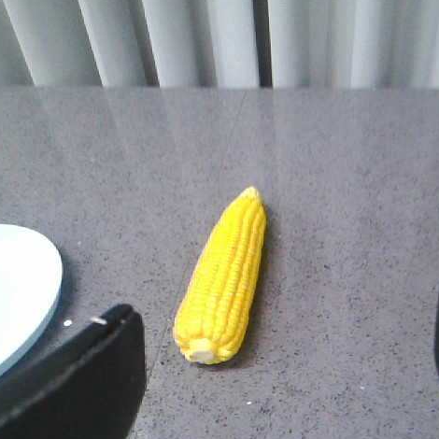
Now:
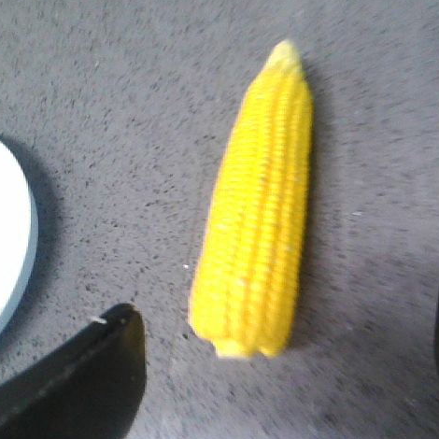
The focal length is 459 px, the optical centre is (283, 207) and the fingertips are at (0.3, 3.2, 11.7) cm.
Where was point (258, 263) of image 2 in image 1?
[226, 291]
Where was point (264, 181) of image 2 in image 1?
[233, 249]
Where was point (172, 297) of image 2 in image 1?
[155, 338]
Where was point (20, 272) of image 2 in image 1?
[42, 320]
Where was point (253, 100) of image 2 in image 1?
[229, 211]
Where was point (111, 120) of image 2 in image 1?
[125, 232]
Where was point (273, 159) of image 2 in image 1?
[240, 239]
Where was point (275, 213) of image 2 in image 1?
[239, 267]
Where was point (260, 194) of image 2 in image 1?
[230, 255]
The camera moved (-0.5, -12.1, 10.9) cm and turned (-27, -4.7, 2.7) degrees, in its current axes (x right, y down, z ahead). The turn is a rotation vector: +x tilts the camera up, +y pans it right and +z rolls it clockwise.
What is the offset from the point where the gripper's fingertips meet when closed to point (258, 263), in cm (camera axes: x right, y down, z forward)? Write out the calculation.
In image 1: (226, 291)
Lens distortion: small
Without the rotation = (226, 291) rotated by (27, 4.7, -2.7) degrees = (262, 72)
Parallax in y = 72 - 263 = -191 px
Pixels from centre = 72 - 207 = -135 px
Depth = (focal length * move down - pixels from centre * move ahead) / parallax = (459 * (-12.1) - (-135) * 10.9) / (-191) = (-5553.9 - (-1471.5)) / (-191) = -4082.4 / (-191) = 21.4 cm
Right of the camera = (x - centre x) * depth / focal length = (258 - 283) * 21.4 / 459 = -1.2 cm
Down from the camera = (y - centre y) * depth / focal length = (263 - 207) * 21.4 / 459 = 2.6 cm
From the fingertips = (right, down, depth) - fingertips = (-1.2, 2.6, 21.4) - (0.3, 3.2, 11.7) = (-1.5, -0.6, 9.7) cm
Is that point where the fingertips would close? no
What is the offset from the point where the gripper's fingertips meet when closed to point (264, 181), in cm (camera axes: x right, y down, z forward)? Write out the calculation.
In image 1: (233, 249)
Lens distortion: small
Without the rotation = (233, 249) rotated by (27, 4.7, -2.7) degrees = (266, 26)
Parallax in y = 26 - 181 = -155 px
Pixels from centre = 26 - 207 = -181 px
Depth = (focal length * move down - pixels from centre * move ahead) / parallax = (459 * (-12.1) - (-181) * 10.9) / (-155) = (-5553.9 - (-1972.9)) / (-155) = -3581 / (-155) = 23.1 cm
Right of the camera = (x - centre x) * depth / focal length = (264 - 283) * 23.1 / 459 = -1.0 cm
Down from the camera = (y - centre y) * depth / focal length = (181 - 207) * 23.1 / 459 = -1.3 cm
From the fingertips = (right, down, depth) - fingertips = (-1.0, -1.3, 23.1) - (0.3, 3.2, 11.7) = (-1.3, -4.5, 11.4) cm
Is that point where the fingertips would close? no
